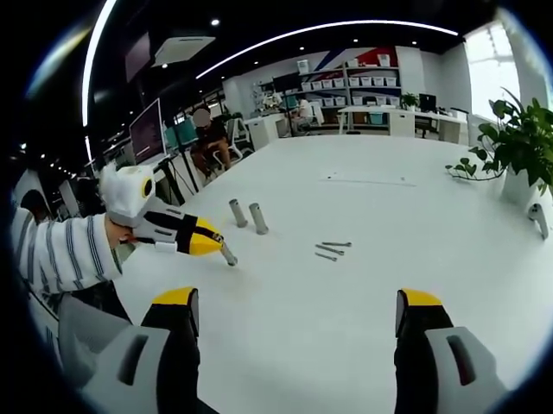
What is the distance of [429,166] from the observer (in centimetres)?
48.9

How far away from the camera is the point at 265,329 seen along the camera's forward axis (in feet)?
0.674

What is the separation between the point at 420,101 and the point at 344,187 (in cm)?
333.3

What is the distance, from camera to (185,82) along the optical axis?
4.182 ft

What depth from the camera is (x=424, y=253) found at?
0.242 meters

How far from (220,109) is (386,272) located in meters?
6.367

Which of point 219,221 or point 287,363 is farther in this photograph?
point 219,221

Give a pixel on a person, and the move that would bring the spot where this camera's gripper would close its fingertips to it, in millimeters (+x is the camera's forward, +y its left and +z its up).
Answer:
[209, 142], offset (1904, 987, 911)

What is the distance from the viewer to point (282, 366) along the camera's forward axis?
157 mm

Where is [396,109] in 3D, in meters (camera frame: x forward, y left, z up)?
(2.143, -1.651, 1.546)

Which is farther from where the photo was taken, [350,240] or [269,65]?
[269,65]

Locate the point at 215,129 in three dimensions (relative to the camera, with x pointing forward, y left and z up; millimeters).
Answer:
(2061, 933, 1040)

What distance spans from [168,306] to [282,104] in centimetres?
431.8

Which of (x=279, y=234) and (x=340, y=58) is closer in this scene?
(x=279, y=234)

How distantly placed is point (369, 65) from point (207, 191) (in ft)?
15.950

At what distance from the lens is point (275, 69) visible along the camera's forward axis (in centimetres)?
424.1

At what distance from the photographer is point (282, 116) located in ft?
11.696

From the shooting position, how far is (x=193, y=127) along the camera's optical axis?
155.8 cm
